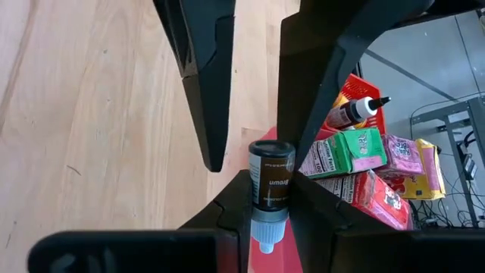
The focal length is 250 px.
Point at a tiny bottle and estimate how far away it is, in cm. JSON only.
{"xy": [351, 114], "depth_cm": 34.4}
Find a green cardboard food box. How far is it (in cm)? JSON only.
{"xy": [349, 152], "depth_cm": 24.4}
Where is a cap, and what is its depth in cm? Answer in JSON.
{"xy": [268, 221], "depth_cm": 9.6}
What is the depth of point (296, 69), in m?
0.109
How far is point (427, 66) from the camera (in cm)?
291.6
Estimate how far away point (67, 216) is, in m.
0.212
